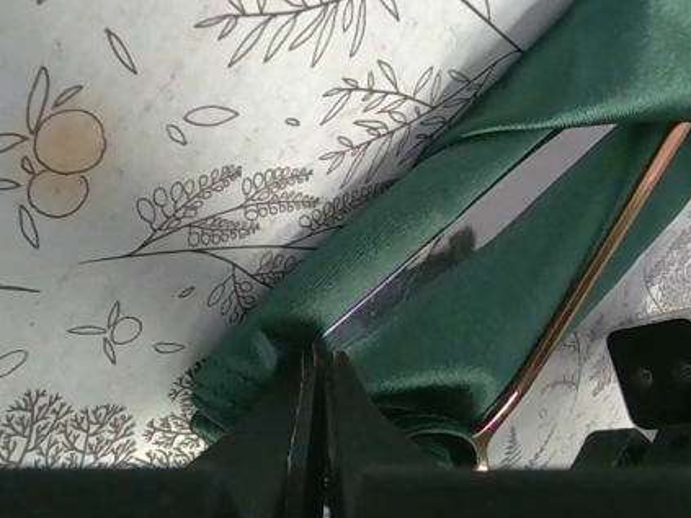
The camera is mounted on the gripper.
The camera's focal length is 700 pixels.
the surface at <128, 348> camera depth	121 mm.
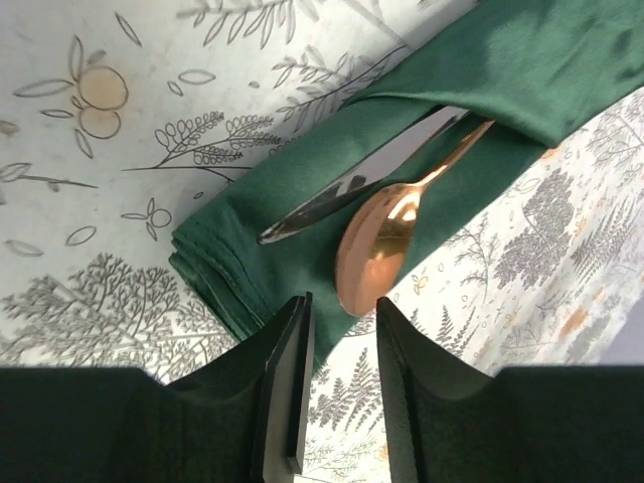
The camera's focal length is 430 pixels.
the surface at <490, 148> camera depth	187 mm.
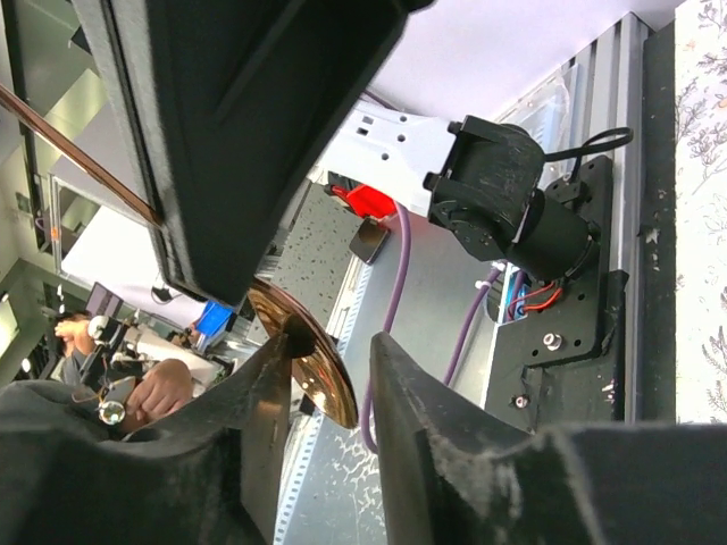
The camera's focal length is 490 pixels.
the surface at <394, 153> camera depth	377 mm.
